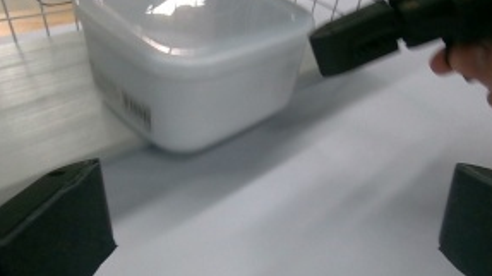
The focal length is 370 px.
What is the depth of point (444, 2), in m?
0.158
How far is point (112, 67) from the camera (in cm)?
21.2
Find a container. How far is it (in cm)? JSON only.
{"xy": [187, 59], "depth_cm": 18.3}
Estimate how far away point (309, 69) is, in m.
0.320
